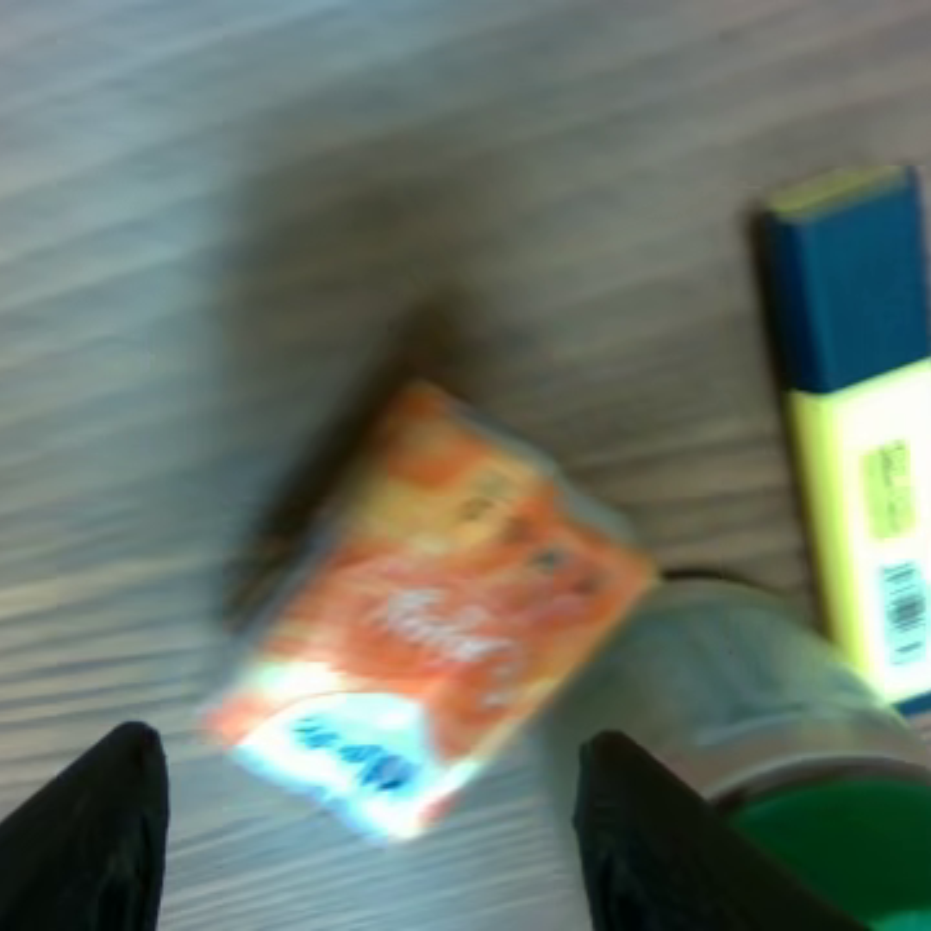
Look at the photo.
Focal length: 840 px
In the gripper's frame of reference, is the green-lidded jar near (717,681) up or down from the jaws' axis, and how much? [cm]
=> 3 down
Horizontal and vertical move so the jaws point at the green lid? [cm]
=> 7 to the right / 3 down
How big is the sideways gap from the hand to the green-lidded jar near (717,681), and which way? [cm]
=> 6 to the right
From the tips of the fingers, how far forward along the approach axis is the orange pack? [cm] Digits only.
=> 5
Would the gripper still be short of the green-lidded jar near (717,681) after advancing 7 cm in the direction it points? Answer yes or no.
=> no
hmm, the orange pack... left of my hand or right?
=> right
